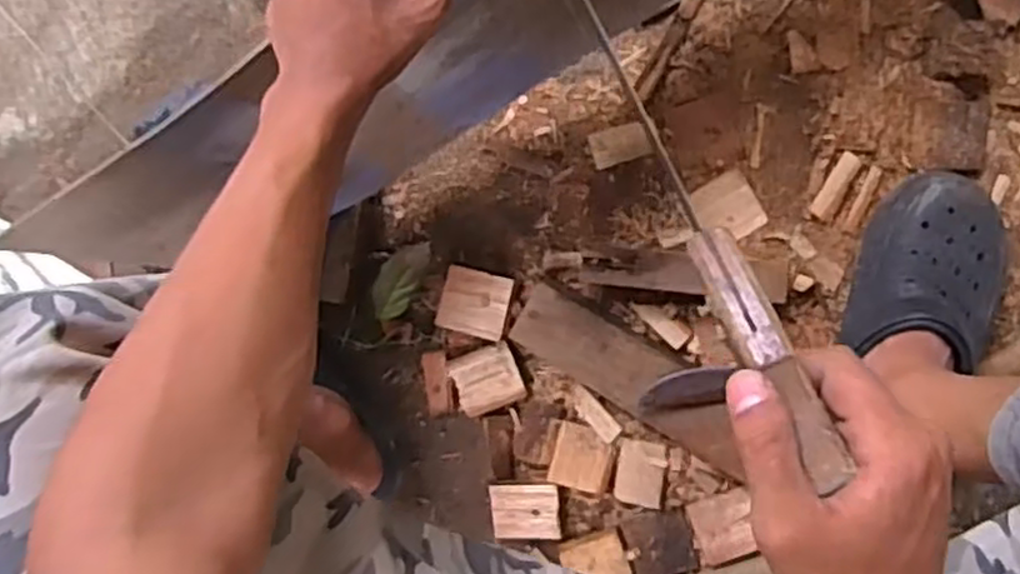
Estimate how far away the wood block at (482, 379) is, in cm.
82.1
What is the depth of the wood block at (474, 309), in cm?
80.0
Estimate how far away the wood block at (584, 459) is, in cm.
81.3
